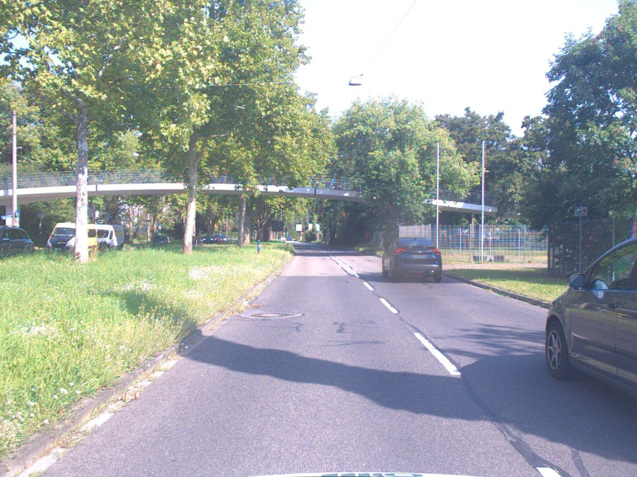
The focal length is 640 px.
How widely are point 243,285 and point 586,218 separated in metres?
13.0

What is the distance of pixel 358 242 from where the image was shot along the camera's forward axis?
7901 centimetres

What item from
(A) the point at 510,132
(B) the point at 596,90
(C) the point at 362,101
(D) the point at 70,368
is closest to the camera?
(D) the point at 70,368

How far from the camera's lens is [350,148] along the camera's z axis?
50.5 metres

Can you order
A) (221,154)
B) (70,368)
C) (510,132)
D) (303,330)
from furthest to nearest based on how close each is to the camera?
(510,132), (221,154), (303,330), (70,368)

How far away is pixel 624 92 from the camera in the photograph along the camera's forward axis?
59.5ft

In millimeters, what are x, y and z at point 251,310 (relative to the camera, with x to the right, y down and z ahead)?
(-1434, 1458, 13778)

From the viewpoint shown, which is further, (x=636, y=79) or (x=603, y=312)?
(x=636, y=79)

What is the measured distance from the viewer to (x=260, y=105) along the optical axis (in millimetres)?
33010

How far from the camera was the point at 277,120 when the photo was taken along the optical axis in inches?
1212

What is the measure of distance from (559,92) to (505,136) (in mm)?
44684

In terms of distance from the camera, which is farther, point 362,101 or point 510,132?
point 510,132

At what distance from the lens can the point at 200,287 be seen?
14.0 m

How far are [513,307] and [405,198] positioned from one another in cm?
3675

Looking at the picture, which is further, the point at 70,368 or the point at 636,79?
the point at 636,79

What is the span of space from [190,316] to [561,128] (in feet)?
54.1

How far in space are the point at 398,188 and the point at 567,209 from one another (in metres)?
27.8

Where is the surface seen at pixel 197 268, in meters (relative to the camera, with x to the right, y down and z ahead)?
(-3.68, 0.86, 19.65)

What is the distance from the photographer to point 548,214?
2413 centimetres

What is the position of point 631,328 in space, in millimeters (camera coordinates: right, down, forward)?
(2666, 736, 5397)

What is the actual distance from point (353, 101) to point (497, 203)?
1577 centimetres

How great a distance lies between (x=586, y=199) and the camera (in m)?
23.0

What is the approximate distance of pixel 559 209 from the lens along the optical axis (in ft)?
75.1
